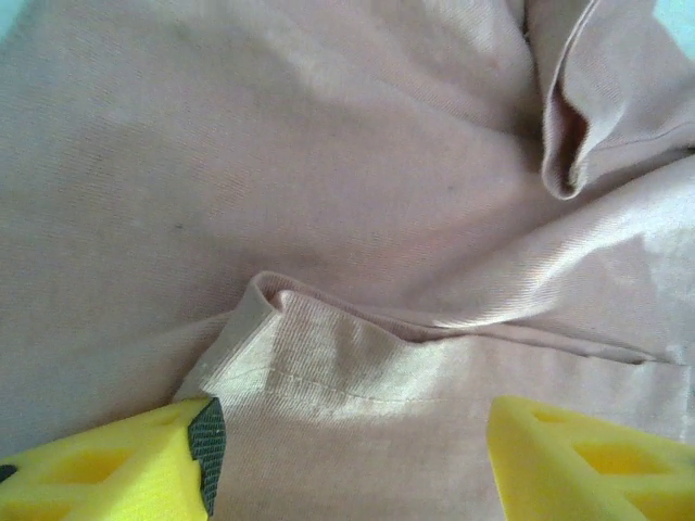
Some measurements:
Query: What's the range from the camera to the surface at x=217, y=420? Report lengths in centimeters. Tell me briefly.
Result: The depth of the surface at x=217, y=420 is 9.2 cm.
Query: what's the real distance the surface at x=96, y=129 to the surface at x=529, y=351
Report lengths in centimeters. Tell me briefly.
Result: Measured in 3D, the distance from the surface at x=96, y=129 to the surface at x=529, y=351 is 13.4 cm.
Query: what is distance of the surface at x=571, y=147 to the camera
Report lengths in centimeters. Tell me briefly.
Result: In camera coordinates, the surface at x=571, y=147 has a depth of 13.6 cm.
Query: The surface at x=428, y=107 — depth? Report lengths in centimeters. Tell me briefly.
Result: The surface at x=428, y=107 sits 12.0 cm from the camera.
